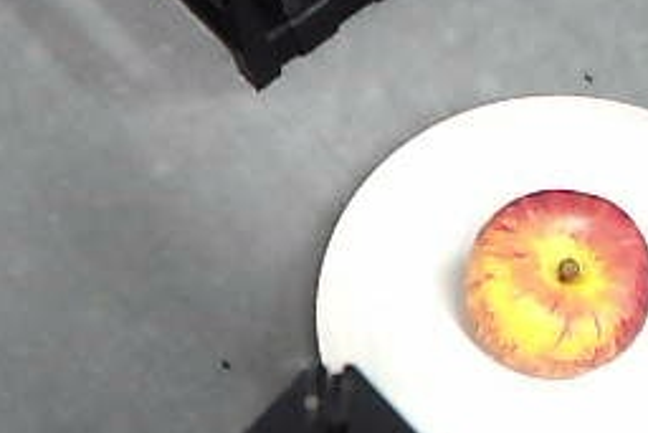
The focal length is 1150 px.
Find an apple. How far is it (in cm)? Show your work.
Location: (560, 269)
Edge pixels: (558, 191), (558, 378)
Span in the image = 378 - 191 = 187 px
Physical span ≈ 7.6 cm
Distance = focal length · physical span / span in the image = 1150 · 7.6 / 187 = 46.7 cm
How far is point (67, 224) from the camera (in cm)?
53.8
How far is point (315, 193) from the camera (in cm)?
53.3
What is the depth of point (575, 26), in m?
0.564
